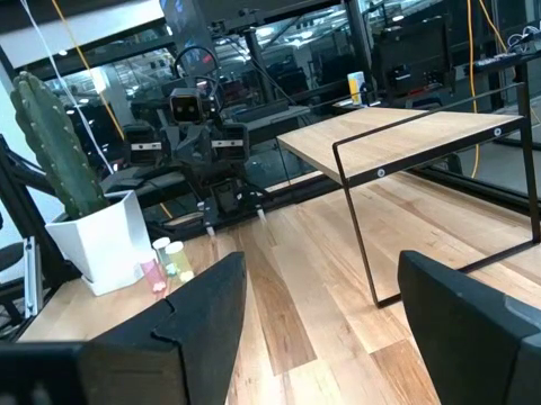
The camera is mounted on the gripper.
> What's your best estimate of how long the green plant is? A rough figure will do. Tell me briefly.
My estimate is 0.22 metres.
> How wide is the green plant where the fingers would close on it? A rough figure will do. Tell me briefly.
Approximately 0.06 metres.
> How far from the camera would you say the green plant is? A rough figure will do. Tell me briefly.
I'd estimate 0.52 metres.
